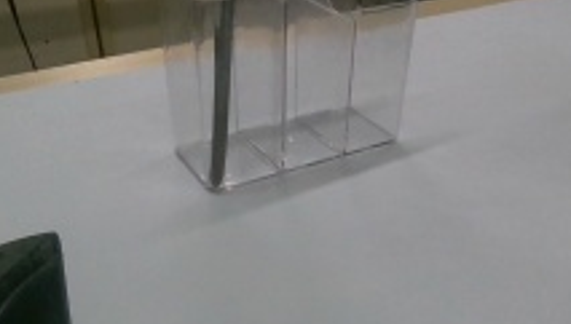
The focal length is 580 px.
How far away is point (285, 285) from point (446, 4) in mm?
533

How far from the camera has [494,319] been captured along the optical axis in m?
0.233

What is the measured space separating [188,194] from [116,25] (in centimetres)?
135.2

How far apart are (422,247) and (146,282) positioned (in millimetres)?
128

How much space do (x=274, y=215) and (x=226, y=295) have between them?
0.062 meters

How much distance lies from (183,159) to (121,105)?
0.095m

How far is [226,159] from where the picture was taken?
303 millimetres

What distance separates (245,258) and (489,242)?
117 mm

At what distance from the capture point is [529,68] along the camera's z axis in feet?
1.546

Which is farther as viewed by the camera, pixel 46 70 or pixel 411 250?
pixel 46 70

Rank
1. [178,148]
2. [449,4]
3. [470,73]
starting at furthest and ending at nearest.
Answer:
[449,4]
[470,73]
[178,148]

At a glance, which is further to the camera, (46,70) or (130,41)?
(130,41)

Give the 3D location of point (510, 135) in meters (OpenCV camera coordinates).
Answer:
(0.143, -0.016, 0.373)

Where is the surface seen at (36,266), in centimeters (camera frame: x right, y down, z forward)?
(-3.4, 1.5, 7.9)

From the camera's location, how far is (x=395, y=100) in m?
0.343

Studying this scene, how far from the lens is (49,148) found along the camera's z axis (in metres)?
0.352

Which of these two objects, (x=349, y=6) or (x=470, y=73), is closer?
(x=349, y=6)

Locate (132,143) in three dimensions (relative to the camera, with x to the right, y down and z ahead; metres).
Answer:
(-0.094, -0.011, 0.359)

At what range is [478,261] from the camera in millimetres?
265

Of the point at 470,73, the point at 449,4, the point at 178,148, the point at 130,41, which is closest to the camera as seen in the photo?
the point at 178,148

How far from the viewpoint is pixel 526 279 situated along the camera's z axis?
0.253 m

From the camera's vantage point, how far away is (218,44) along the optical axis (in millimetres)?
271

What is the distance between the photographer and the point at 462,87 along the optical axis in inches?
17.16
